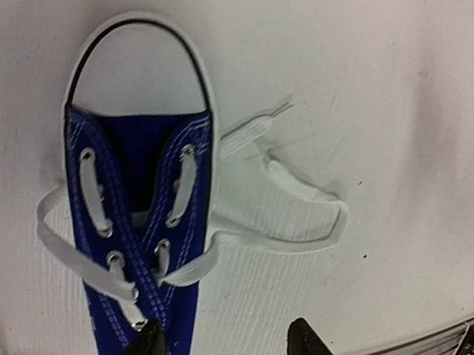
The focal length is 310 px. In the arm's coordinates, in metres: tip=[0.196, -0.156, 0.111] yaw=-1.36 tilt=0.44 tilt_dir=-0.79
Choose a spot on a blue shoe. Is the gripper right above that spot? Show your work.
Blue shoe: at (140, 149)
Going straight down, the gripper lands at: (181, 246)
Error right in the picture ≈ -0.017 m
Error up in the picture ≈ 0.052 m
Picture right, in the arm's axes = (cos(yaw), sin(yaw)) = (cos(-1.36), sin(-1.36)) = (0.209, -0.978)
Picture up, in the arm's axes = (-sin(yaw), cos(yaw)) = (0.978, 0.209)
Move = error right * picture right + error up * picture up = -0.017 * (0.209, -0.978) + 0.052 * (0.978, 0.209) = (0.047, 0.027) m
New position = tip + move = (0.196, -0.156) + (0.047, 0.027) = (0.243, -0.129) m
Distance to move = sqrt(0.047^2 + 0.027^2) = 0.054 m
Lined up (within 0.02 m)? 0.054 >= 0.02, so no
